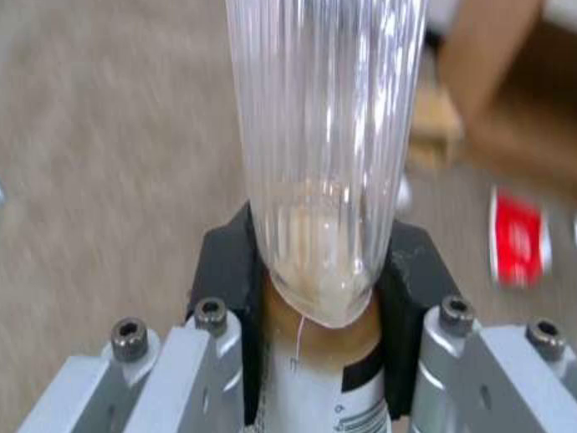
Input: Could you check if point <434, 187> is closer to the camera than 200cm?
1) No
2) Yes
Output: 2
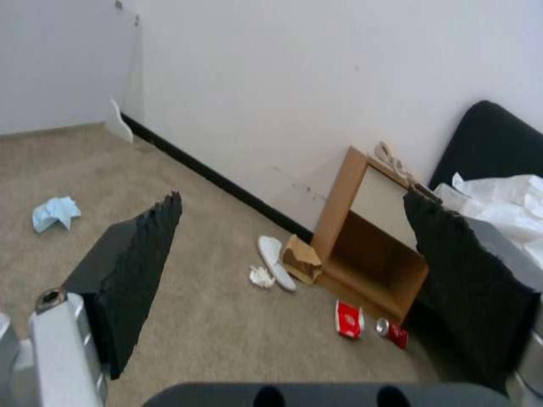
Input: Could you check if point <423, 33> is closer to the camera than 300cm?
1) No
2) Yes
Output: 2
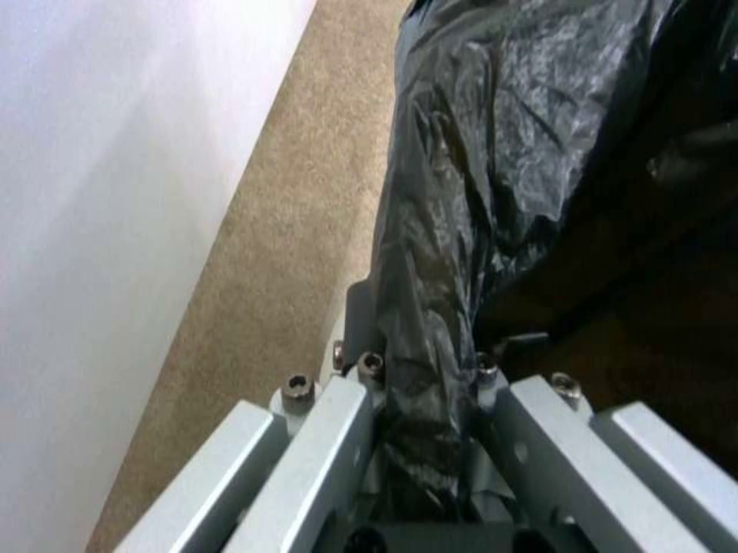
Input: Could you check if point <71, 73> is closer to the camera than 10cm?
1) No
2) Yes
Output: 1
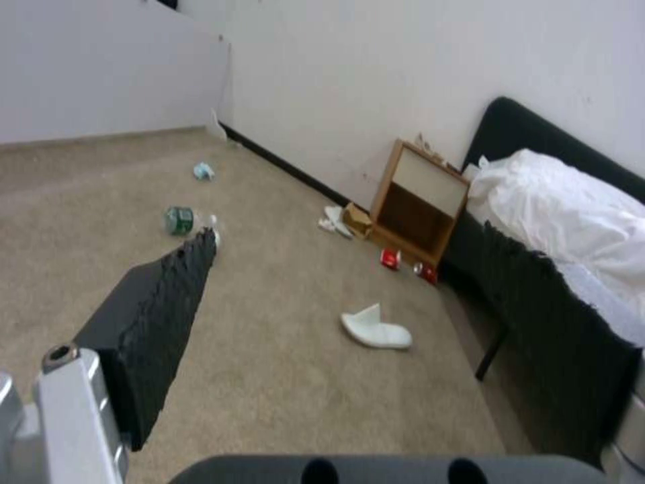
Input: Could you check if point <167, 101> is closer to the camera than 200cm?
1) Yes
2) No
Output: 1
